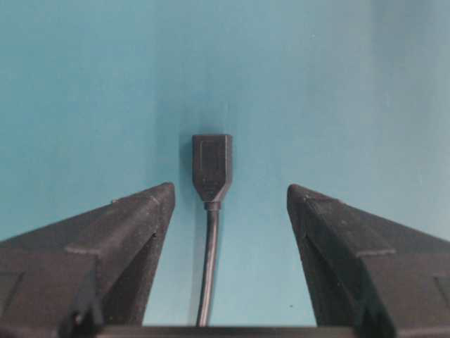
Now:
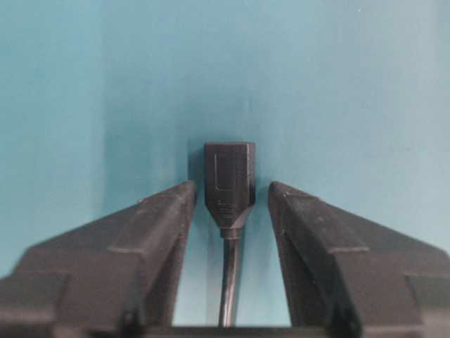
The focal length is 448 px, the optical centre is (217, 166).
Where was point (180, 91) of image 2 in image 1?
[175, 94]
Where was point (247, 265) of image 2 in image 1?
[225, 233]
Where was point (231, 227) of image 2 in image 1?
[213, 201]
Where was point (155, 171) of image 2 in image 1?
[154, 157]
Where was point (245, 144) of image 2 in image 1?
[224, 135]
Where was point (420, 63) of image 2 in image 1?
[362, 76]
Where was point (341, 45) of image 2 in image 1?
[301, 61]
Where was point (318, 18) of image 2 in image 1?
[283, 40]
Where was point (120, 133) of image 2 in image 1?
[127, 126]
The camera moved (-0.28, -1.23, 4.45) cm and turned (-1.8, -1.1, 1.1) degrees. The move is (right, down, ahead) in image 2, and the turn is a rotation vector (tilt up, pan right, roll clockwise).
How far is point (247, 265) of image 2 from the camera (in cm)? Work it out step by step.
Same point in image 1: (225, 233)
Lens distortion: small
With the camera's turn undone = (225, 233) rotated by (1.8, 1.1, -1.1) degrees = (235, 218)
Disparity in y = 218 - 265 = -47 px
Pixels from centre = 218 - 166 = 52 px
Depth = (focal length × move down - pixels from centre × move ahead) / disparity = (448 × (-1.23) - 52 × 4.45) / (-47) = (-551.04 - 231.4) / (-47) = -782.44 / (-47) = 16.6 cm
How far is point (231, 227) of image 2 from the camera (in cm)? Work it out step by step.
Same point in image 1: (213, 201)
Lens distortion: small
With the camera's turn undone = (213, 201) rotated by (1.8, 1.1, -1.1) degrees = (222, 187)
Disparity in y = 187 - 227 = -40 px
Pixels from centre = 187 - 166 = 21 px
Depth = (focal length × move down - pixels from centre × move ahead) / disparity = (448 × (-1.23) - 21 × 4.45) / (-40) = (-551.04 - 93.45) / (-40) = -644.49 / (-40) = 16.1 cm
